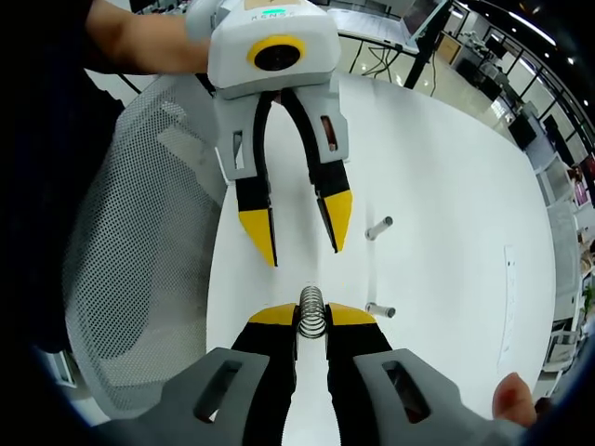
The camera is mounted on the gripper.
What distance separates the spot at pixel (146, 179) from the spring @ (313, 311)? Reply in plain English.

As the crow flies, the spot at pixel (146, 179) to the spring @ (313, 311) is 22.8 centimeters.

What distance separates the spot at pixel (320, 368) from the spot at pixel (179, 230)? Reply in plain English.

As the crow flies, the spot at pixel (320, 368) to the spot at pixel (179, 230) is 25.3 centimeters.

What distance separates the spot at pixel (202, 251) from the spot at pixel (197, 95)? Reply in plain English.

As the crow flies, the spot at pixel (202, 251) to the spot at pixel (197, 95) is 22.9 centimeters.

What distance separates the spot at pixel (367, 162) from the spot at pixel (381, 212)? Reply in plain English.

As the crow flies, the spot at pixel (367, 162) to the spot at pixel (381, 212) is 8.9 centimeters.

How far is the spot at pixel (197, 95) from me, looking through this camera? Reply in plain English.

The image puts the spot at pixel (197, 95) at a depth of 20.6 centimeters.

What's the distance from my viewpoint to the spot at pixel (320, 368)? Reply in plain English.

The depth of the spot at pixel (320, 368) is 19.4 centimeters.

What is the depth value of the spring @ (313, 311)? Reply in plain English.

From the viewpoint of this photo, the spring @ (313, 311) is 11.1 centimeters away.

